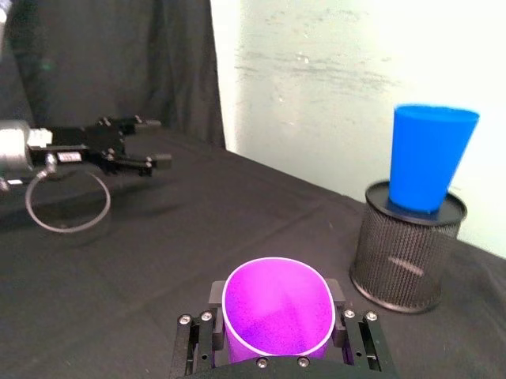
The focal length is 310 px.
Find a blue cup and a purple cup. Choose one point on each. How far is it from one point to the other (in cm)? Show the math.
Blue cup: pixel (431, 134), depth: about 23.1 cm
Purple cup: pixel (278, 303), depth: about 16.7 cm
Offset across the image: about 15.8 cm
Depth offset = 23.1 - 16.7 = 6.4 cm
Straight-line distance = sqrt(offset across the image^2 + depth offset^2) = sqrt(15.8^2 + 6.4^2) = 17.0 cm
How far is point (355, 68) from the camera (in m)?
0.73
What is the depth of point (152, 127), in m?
0.43
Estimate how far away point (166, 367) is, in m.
0.24
